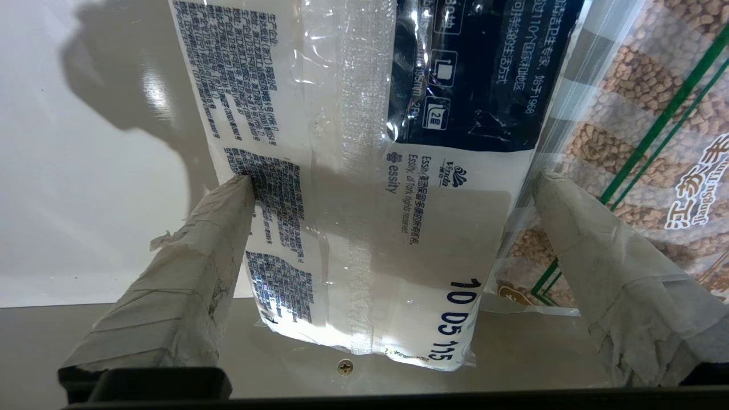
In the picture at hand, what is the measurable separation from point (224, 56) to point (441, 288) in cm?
8.6

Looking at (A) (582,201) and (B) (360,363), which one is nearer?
(A) (582,201)

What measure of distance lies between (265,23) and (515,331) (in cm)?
18.3

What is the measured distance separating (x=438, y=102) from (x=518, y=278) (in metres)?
0.111

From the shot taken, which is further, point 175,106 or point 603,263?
point 175,106

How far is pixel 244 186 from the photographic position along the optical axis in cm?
10.4

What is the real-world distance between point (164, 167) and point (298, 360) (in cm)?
11.1

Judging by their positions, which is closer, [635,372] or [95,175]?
[635,372]

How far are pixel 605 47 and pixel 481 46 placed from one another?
49 millimetres

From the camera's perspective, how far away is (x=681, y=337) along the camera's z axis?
0.063m

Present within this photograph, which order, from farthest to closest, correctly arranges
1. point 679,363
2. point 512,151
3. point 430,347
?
1. point 430,347
2. point 512,151
3. point 679,363

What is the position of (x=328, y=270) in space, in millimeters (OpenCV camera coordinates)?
(-12, 21, 122)

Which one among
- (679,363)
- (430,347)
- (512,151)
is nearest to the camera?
(679,363)

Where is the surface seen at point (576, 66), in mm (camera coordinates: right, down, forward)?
(59, -39, 104)

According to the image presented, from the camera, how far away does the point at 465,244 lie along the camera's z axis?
0.331 feet

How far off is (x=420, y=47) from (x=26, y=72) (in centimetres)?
12.1

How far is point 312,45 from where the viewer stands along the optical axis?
0.258ft

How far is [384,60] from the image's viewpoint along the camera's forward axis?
7.9cm

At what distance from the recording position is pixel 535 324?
0.192 metres

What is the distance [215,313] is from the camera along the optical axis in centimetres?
8.2

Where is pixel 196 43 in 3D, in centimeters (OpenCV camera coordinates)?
(-3.7, -3.5, 8.1)

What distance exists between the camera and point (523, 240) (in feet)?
0.503

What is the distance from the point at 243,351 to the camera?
7.50 inches
